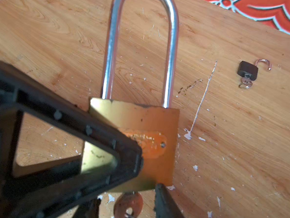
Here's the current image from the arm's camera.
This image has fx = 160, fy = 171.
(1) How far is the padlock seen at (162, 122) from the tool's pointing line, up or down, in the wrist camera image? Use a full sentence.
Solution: Measured in the wrist cam image, the padlock seen at (162, 122)'s vertical distance from the end effector's aim line is 3.2 cm up.
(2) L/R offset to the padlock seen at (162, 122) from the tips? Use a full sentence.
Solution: The side offset from the fingertips to the padlock seen at (162, 122) works out to 2.2 cm right.
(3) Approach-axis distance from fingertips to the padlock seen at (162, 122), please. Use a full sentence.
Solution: In the gripper's forward direction, the gap from the tips to the padlock seen at (162, 122) measures 1.9 cm.
